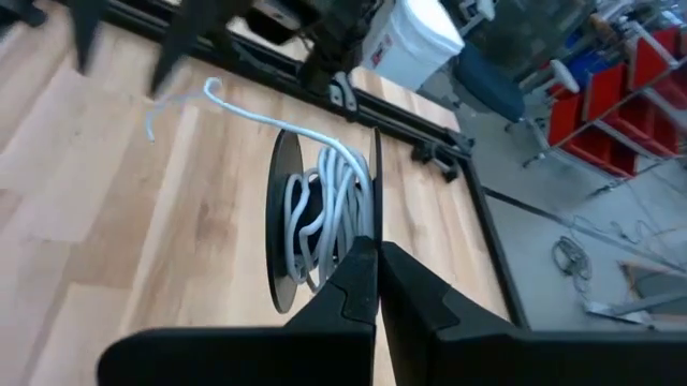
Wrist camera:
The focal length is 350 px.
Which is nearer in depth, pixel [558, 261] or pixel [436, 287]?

Pixel [436, 287] sits closer.

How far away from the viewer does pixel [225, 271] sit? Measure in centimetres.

About 36.1 centimeters.

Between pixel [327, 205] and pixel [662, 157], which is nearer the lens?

Pixel [327, 205] is in front.

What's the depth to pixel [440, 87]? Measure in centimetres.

The depth is 224.6 centimeters.

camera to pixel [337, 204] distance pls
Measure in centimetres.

Roughly 12.0 centimeters from the viewpoint.

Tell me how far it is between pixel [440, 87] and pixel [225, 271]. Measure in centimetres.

My estimate is 217.1 centimeters.

